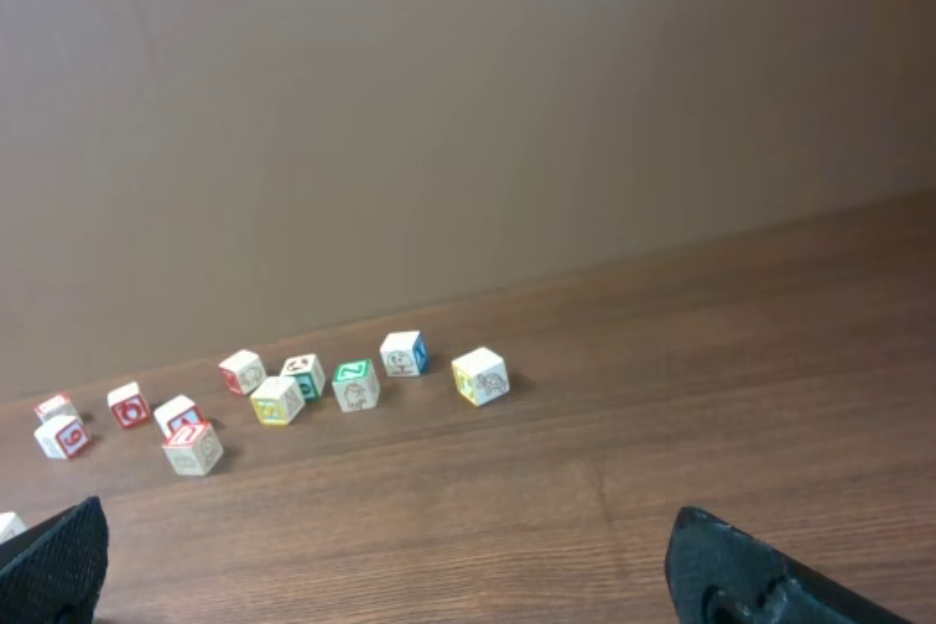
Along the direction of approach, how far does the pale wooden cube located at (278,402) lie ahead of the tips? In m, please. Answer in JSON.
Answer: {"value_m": 0.34}
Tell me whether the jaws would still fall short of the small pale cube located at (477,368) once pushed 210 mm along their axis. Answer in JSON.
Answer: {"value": true}
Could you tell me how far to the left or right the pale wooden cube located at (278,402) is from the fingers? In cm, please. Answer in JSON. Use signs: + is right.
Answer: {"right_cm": -9}
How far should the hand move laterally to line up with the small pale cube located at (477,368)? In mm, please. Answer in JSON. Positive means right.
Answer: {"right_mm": 66}
